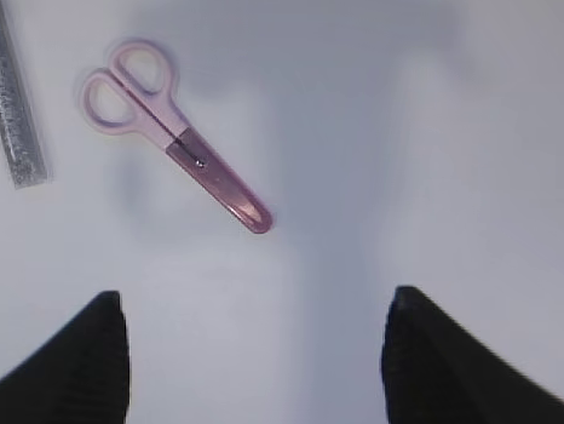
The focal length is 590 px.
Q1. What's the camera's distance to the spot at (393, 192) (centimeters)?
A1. 32.3 centimeters

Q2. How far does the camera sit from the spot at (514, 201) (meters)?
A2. 0.328 meters

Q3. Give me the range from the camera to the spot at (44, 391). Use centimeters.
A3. 8.2 centimeters

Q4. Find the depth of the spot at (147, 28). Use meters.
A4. 0.301 meters

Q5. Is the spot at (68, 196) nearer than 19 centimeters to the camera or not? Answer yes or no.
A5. no

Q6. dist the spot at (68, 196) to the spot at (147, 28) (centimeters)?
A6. 9.8 centimeters

